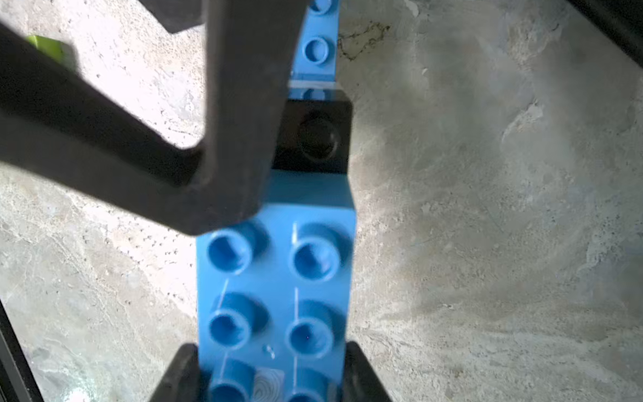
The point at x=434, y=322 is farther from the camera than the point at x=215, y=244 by 0.170 m.
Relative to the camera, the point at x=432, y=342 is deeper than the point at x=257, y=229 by 0.174 m.
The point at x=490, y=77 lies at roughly 0.204 m from the camera.
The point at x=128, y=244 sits 0.215 m from the camera.
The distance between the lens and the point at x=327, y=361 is 0.077 m.
